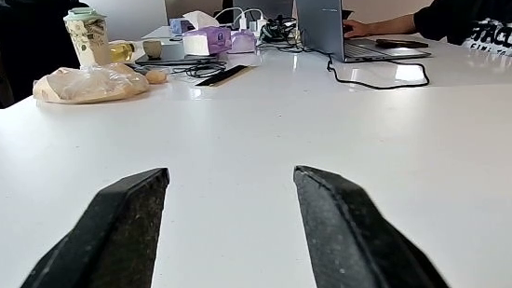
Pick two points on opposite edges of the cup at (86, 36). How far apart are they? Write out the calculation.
Actual size ≈ 8.4 cm
Endpoints: (70, 39), (107, 34)
Size in the image = √((107 - 70)² + (39 - 34)²) = 37 px
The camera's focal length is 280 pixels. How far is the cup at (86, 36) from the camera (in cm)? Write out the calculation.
Distance = focal length · actual size / size in the image = 280 · 8.4 / 37 = 63.6 cm
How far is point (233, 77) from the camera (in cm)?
73.0
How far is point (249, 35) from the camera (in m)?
0.953
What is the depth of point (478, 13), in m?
0.891
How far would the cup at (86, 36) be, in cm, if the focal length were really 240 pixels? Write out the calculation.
Distance = focal length · actual size / size in the image = 240 · 8.4 / 37 = 54.5 cm
